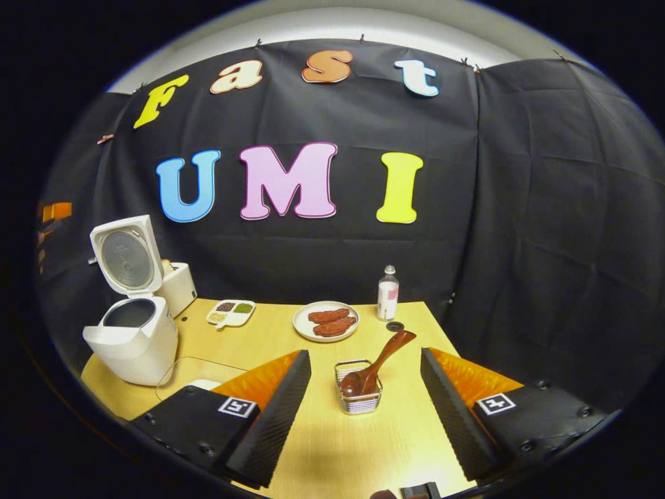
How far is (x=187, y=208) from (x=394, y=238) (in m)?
0.838

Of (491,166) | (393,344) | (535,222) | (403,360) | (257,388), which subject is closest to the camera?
(257,388)

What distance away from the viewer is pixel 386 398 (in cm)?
32.8

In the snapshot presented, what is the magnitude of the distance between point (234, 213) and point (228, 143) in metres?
0.307

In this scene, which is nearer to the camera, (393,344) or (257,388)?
(257,388)

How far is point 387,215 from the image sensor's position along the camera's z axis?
2.551 ft

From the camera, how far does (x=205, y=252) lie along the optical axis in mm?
803

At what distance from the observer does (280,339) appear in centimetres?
54.7

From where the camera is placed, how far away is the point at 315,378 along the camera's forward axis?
40.7 centimetres

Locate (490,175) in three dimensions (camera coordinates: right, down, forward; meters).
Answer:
(0.642, -0.360, 0.696)

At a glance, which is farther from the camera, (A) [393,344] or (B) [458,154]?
(B) [458,154]

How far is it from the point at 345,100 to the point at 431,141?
0.384m

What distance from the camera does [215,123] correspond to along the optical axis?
2.126 feet

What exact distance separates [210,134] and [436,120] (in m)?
0.909

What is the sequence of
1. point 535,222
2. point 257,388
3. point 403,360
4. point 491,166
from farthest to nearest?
point 491,166 → point 535,222 → point 403,360 → point 257,388

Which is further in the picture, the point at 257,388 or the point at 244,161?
the point at 244,161

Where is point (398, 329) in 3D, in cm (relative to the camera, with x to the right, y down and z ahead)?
(18.0, 25.6, 56.3)

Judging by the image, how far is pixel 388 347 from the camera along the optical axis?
30.1 cm

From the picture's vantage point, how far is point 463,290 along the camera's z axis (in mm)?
825

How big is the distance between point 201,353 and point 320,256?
0.559m

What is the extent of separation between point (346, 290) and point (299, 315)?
26.5 centimetres

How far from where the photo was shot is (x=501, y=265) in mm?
657

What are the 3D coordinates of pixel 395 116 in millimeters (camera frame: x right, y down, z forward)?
(219, -586, 678)
